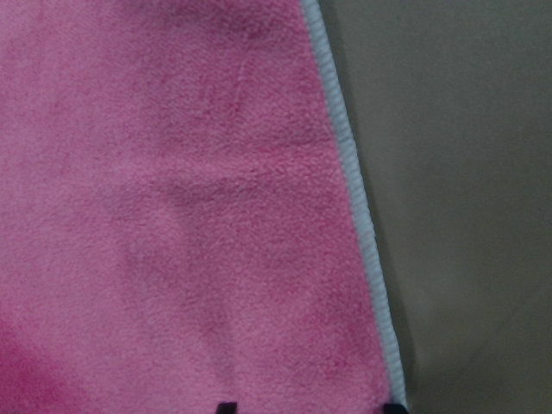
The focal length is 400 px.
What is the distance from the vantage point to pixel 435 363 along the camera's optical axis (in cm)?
14.2

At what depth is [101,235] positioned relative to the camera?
18.0cm

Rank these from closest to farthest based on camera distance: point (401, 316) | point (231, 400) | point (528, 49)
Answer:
1. point (528, 49)
2. point (401, 316)
3. point (231, 400)

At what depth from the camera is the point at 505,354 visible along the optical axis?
13.4 cm

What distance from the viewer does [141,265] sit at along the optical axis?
0.574ft

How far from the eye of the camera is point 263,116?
14.8 cm

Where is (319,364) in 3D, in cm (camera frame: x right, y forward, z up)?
(1.7, 15.3, -6.1)

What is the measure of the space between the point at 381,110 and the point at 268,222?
0.188ft

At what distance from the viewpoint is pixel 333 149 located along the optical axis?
142mm

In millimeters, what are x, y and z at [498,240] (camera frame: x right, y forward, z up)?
(73, 131, -11)

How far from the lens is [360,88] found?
13.9 centimetres

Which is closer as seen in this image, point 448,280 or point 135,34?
point 448,280

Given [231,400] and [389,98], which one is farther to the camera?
[231,400]

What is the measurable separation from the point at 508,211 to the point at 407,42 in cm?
6.5

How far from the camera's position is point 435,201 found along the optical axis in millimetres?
136

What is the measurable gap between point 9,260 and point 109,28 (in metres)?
0.13

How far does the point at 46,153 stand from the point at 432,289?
0.18m

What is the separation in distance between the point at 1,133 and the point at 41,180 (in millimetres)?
34

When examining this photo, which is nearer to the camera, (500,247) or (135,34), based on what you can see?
(500,247)

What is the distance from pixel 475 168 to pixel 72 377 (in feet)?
0.67

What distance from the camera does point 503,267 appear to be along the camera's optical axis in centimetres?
13.1

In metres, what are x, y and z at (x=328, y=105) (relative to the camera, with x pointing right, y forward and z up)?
(0.018, 0.139, 0.035)

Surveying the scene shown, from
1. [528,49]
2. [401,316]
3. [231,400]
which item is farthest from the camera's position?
[231,400]
